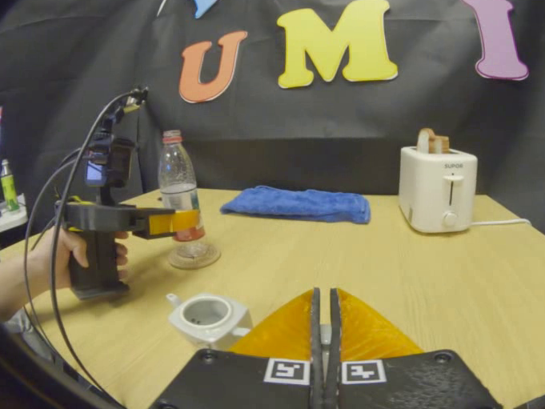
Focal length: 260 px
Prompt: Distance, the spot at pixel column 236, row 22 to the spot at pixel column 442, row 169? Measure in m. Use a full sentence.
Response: A straight line from the spot at pixel column 236, row 22 to the spot at pixel column 442, row 169 would be 0.920 meters long.

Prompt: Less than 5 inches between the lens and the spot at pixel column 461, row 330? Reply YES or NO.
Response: NO

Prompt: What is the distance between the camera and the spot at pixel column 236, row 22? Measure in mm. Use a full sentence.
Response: The z-distance from the camera to the spot at pixel column 236, row 22 is 734 millimeters.

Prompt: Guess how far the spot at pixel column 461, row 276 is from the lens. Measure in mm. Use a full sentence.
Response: The spot at pixel column 461, row 276 is at a depth of 266 millimeters.

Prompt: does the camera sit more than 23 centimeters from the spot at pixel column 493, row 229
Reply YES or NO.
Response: YES

